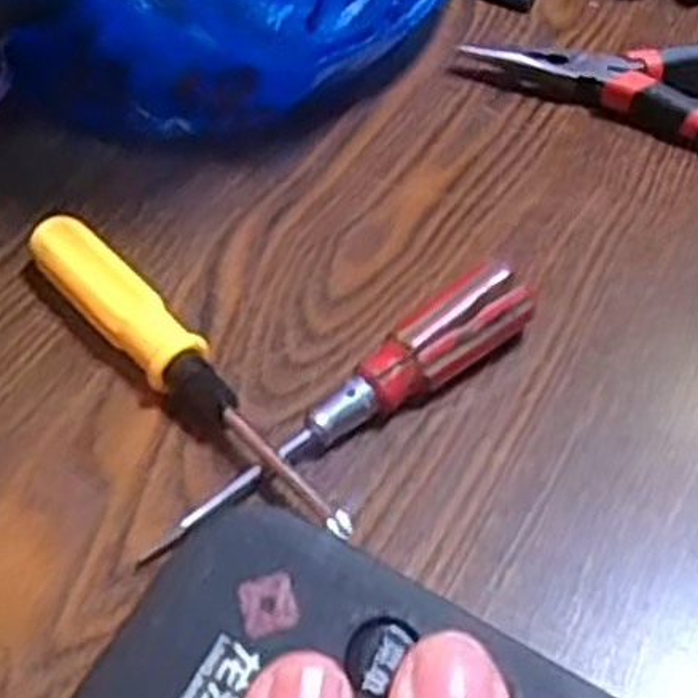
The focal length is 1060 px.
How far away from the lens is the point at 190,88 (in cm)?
42.1

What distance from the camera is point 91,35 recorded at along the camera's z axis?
43.1cm

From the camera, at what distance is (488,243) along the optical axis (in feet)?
1.291

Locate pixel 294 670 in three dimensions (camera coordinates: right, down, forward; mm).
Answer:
(-5, 36, 131)

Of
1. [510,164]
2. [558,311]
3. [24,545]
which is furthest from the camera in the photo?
[510,164]

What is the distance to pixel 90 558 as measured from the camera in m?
0.331

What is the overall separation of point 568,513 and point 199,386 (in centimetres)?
12.1

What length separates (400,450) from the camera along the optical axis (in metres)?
0.346

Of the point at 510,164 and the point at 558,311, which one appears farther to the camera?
the point at 510,164

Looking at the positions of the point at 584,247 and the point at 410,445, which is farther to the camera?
the point at 584,247

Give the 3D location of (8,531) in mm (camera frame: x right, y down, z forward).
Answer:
(-95, 50, 338)

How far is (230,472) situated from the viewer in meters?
0.344

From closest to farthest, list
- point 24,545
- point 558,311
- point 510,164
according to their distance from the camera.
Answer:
1. point 24,545
2. point 558,311
3. point 510,164

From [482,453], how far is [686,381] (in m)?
0.076

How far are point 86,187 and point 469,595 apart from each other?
217 mm

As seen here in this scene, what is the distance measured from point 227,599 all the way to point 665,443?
23.2 centimetres

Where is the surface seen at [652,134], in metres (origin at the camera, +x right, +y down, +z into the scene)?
(0.128, -0.089, 0.427)

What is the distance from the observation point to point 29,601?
0.324m

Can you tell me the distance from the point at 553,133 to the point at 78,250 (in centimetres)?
19.1

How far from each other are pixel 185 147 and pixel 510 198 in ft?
0.428

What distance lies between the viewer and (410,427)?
35.1 cm

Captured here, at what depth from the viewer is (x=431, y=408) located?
0.354m

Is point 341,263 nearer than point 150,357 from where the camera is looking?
No
